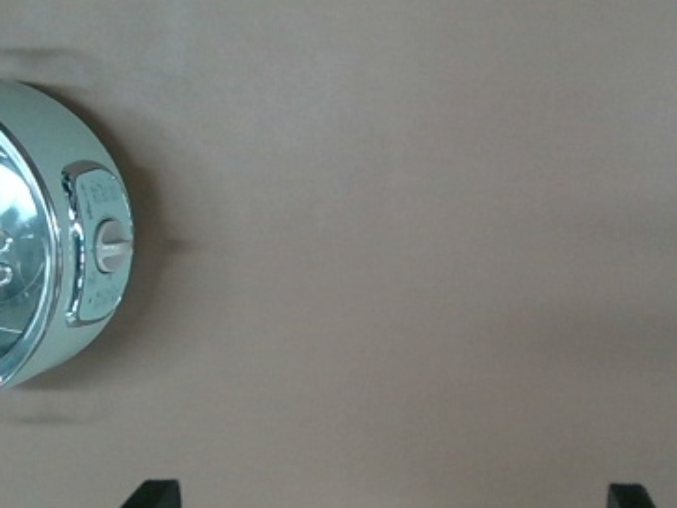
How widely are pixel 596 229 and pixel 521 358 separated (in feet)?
0.422

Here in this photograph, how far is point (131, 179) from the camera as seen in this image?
643 mm

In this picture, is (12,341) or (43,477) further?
(43,477)

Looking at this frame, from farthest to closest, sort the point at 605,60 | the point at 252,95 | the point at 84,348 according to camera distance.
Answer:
the point at 84,348 → the point at 252,95 → the point at 605,60

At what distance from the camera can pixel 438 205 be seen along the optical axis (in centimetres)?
60.8

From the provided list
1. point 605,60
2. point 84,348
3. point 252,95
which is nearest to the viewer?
point 605,60

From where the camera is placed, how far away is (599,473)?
2.035 ft

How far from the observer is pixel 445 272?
2.017 feet

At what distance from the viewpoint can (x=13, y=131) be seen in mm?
519

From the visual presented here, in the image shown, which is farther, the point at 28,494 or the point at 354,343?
the point at 28,494

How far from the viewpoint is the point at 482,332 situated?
61.7cm

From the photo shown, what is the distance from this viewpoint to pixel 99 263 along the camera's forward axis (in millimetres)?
555

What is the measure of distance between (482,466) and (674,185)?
298mm

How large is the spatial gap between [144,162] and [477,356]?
0.330 metres

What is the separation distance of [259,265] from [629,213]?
32.0cm

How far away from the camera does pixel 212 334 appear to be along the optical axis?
0.653 metres

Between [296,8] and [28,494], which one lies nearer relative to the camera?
[296,8]

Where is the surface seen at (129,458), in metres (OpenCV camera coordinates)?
(-0.186, 0.185, 0.681)

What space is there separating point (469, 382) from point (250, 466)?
0.212 meters

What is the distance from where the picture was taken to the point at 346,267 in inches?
24.67

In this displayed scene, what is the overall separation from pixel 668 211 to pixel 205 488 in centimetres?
47.9

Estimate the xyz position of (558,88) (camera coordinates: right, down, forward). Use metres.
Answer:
(0.183, -0.138, 0.579)

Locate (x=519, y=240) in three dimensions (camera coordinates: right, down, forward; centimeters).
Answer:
(15.5, -1.1, 60.2)
